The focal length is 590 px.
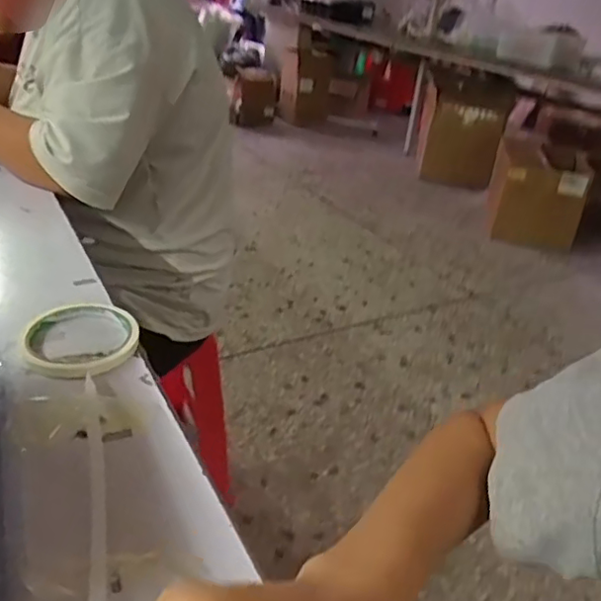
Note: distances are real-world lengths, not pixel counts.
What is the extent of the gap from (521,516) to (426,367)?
1.440 m

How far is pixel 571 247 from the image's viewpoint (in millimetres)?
2343

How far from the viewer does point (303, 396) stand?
1.561 m

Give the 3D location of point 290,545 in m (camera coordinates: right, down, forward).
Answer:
(-0.021, 0.494, 1.186)

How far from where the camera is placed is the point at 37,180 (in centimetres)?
73.7

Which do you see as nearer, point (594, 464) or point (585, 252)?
point (594, 464)

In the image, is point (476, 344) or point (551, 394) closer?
point (551, 394)

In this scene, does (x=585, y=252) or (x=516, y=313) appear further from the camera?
(x=585, y=252)

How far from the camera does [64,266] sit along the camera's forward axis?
0.571 metres

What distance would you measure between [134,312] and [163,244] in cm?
10.9

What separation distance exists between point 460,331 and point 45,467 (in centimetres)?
168.7

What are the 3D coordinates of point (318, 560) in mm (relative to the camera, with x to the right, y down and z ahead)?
(8, 112, 252)

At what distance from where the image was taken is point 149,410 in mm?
415

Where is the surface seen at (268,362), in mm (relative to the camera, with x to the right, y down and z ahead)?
(-92, 177, 1684)

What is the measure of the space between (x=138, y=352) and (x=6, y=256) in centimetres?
21.8

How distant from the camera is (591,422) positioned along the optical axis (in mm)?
286

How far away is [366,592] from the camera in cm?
22.9

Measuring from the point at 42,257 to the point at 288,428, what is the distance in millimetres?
1002

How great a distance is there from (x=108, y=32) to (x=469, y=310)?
1628 mm

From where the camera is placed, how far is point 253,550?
1.166m

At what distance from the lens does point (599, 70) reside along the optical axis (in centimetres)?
225.9

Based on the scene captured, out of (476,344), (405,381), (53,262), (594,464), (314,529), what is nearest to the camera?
(594,464)

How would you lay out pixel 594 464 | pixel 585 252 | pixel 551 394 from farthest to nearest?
pixel 585 252 > pixel 551 394 > pixel 594 464
